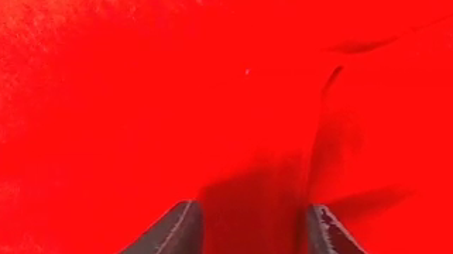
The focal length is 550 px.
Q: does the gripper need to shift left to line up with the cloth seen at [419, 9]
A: Nope
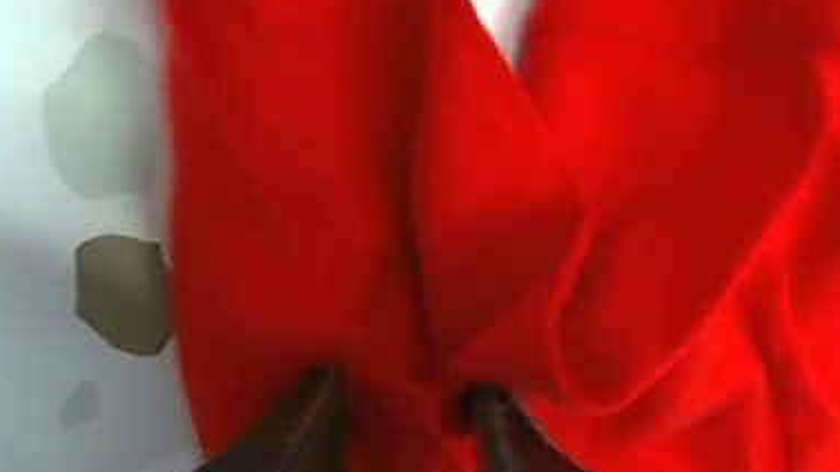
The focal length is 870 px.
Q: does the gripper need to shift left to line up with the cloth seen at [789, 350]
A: Nope
